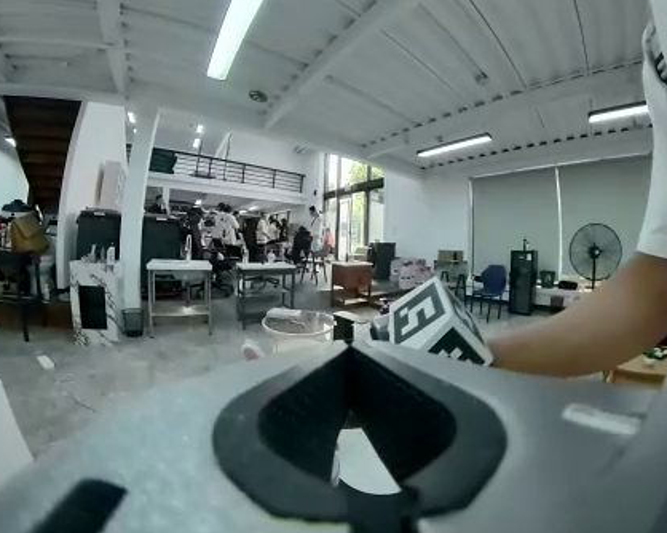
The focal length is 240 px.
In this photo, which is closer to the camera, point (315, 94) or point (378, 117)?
point (315, 94)

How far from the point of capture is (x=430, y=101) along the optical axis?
242.3 centimetres

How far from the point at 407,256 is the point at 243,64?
4885mm

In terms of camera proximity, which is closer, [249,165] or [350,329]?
[350,329]

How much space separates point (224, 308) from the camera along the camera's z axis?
3.48 meters

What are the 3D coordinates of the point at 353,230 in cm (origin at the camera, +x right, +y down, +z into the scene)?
(44.6, -79.6, 530.2)

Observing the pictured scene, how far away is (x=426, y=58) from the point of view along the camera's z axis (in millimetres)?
1668

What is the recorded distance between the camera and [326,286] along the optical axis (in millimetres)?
4881

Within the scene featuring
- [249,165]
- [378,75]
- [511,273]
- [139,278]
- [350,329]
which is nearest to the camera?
[350,329]

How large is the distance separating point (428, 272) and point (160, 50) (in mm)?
5467

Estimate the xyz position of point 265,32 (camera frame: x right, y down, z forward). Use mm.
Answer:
(-612, -1981, 1450)

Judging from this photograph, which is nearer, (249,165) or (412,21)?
(412,21)

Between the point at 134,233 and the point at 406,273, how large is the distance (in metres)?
4.67

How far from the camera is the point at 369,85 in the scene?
2223 millimetres

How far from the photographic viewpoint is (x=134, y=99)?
76.73 inches

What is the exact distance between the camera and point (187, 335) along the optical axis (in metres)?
2.48

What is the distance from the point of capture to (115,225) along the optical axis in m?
2.22

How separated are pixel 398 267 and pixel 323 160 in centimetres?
291.4

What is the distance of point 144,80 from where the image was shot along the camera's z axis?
6.198ft

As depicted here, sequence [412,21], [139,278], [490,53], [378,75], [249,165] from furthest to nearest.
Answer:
[249,165], [139,278], [378,75], [490,53], [412,21]

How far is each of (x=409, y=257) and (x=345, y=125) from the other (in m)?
3.37

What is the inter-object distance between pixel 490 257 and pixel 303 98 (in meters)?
4.45

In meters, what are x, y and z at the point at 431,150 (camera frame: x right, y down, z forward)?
(1.541, -1.771, 3.297)
